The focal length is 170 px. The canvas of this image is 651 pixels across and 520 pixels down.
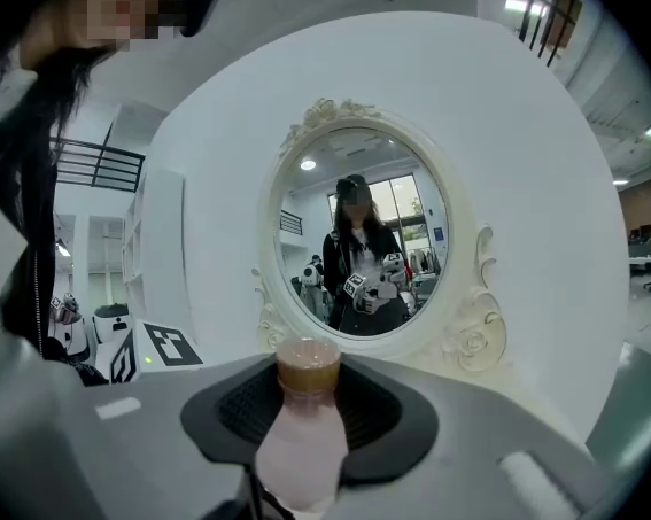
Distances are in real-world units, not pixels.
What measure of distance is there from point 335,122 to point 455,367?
2.160ft

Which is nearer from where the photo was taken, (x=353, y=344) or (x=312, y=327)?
(x=353, y=344)

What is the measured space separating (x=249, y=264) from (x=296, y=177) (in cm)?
33.2

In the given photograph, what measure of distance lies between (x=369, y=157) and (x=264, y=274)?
1.427 feet

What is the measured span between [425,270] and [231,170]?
2.610ft

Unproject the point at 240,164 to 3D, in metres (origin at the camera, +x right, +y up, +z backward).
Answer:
(-0.338, 0.392, -0.608)

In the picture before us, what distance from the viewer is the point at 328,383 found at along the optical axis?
0.087 m

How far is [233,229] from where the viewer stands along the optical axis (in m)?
0.617

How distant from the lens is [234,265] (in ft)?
2.009

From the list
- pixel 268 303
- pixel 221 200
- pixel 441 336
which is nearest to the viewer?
pixel 441 336

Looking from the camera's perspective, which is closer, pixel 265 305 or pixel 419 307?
pixel 419 307

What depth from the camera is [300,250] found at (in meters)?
0.503

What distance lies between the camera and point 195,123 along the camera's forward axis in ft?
2.983

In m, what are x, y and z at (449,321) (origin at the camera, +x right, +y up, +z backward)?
(0.253, -0.123, -0.303)

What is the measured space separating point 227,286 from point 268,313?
0.273 metres

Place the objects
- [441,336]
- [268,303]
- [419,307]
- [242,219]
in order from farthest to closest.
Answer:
[242,219] → [268,303] → [419,307] → [441,336]

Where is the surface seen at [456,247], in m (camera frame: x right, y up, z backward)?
(0.258, 0.026, -0.301)

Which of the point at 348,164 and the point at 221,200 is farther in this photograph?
the point at 221,200

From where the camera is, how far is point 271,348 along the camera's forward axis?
0.472 meters

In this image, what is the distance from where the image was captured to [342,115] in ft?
1.268

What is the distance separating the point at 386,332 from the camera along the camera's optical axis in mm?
398

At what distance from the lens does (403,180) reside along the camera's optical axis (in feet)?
1.268

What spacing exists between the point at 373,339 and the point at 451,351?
0.584ft
